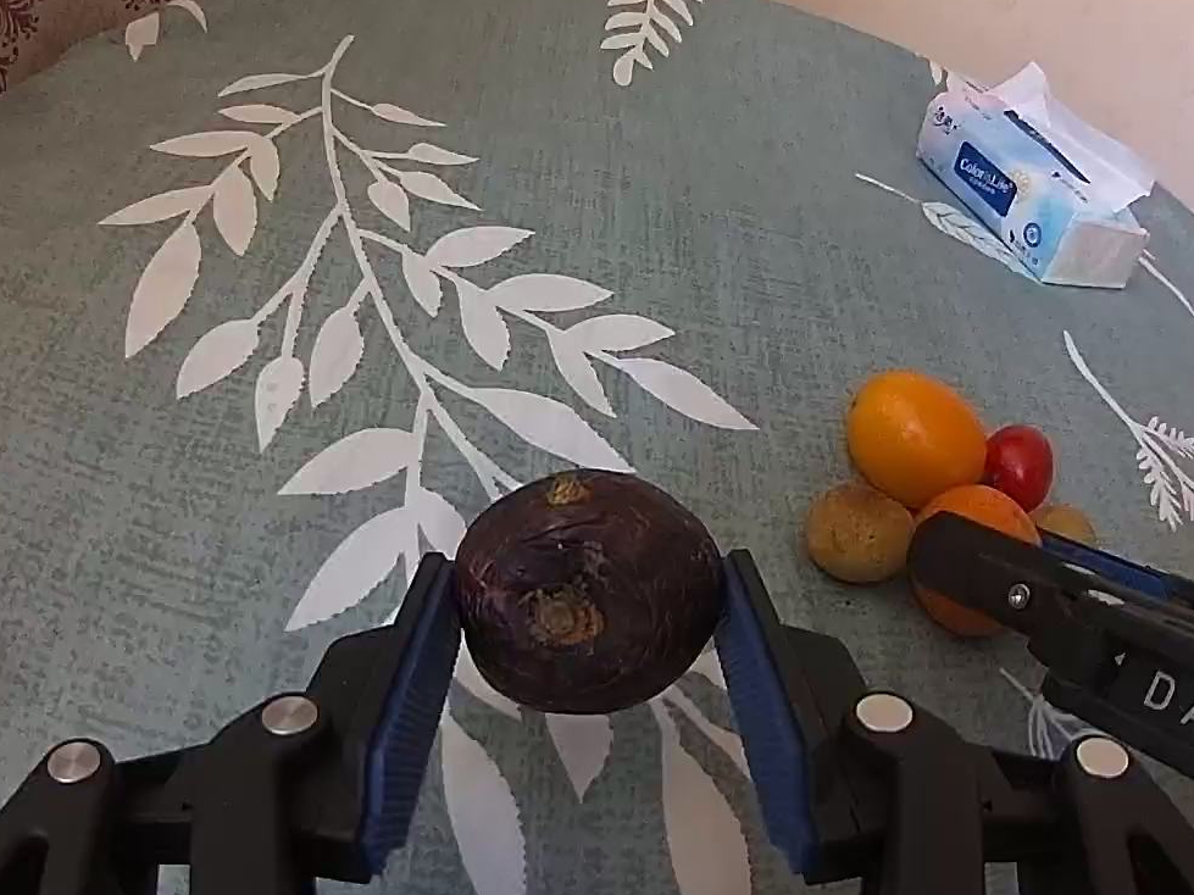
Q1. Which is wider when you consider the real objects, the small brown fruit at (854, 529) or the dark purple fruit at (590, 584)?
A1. the dark purple fruit

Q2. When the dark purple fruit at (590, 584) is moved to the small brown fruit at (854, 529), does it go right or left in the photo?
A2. right

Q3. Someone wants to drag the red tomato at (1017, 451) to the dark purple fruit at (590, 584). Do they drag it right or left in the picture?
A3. left

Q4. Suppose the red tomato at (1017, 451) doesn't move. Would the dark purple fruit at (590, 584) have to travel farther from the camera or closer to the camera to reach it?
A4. farther

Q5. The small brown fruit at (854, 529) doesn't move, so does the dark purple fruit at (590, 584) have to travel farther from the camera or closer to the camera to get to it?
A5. farther

